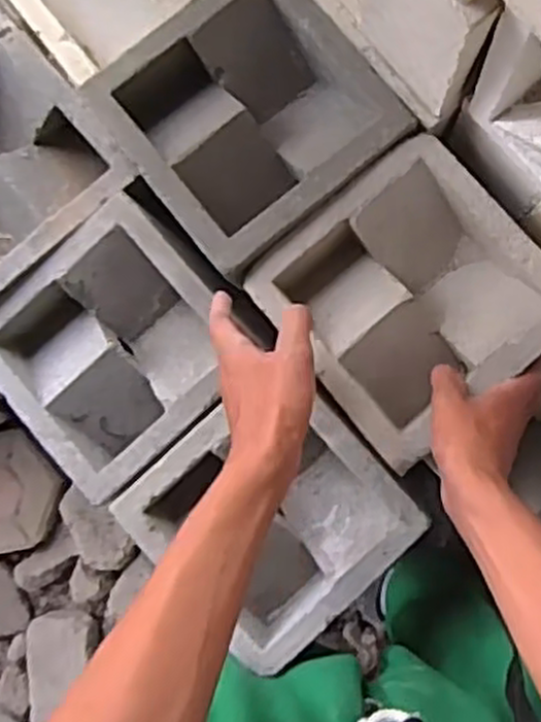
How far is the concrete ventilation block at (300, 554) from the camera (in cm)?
70.1
